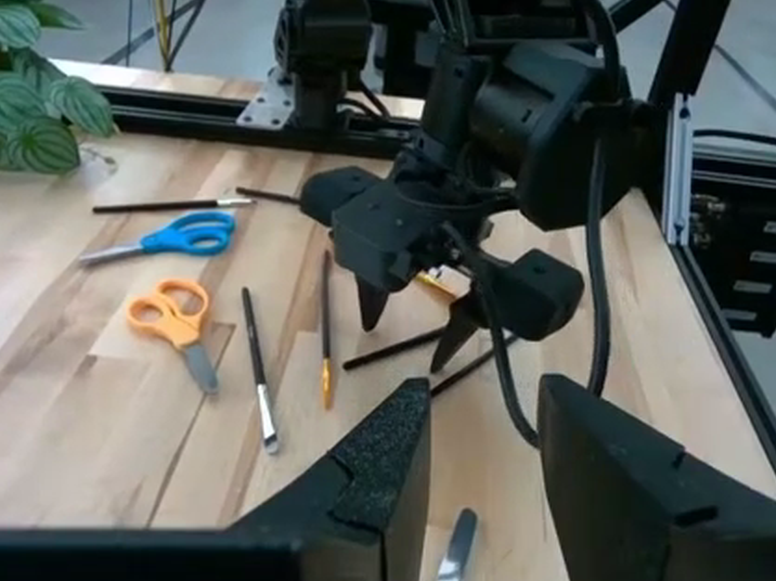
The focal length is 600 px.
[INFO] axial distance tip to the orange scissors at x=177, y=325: 285 millimeters
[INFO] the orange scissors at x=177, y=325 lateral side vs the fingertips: left
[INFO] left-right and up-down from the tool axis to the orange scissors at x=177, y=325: 185 millimeters left / 106 millimeters down
